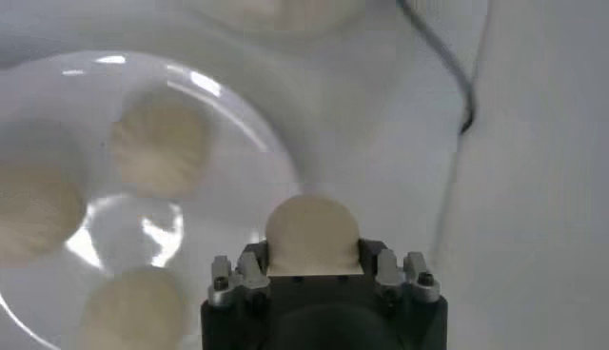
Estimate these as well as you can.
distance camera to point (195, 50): 30cm
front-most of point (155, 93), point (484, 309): point (155, 93)
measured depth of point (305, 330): 13cm
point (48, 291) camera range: 26cm
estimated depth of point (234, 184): 31cm
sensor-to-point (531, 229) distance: 44cm
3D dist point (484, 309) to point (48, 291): 48cm
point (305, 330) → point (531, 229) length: 44cm
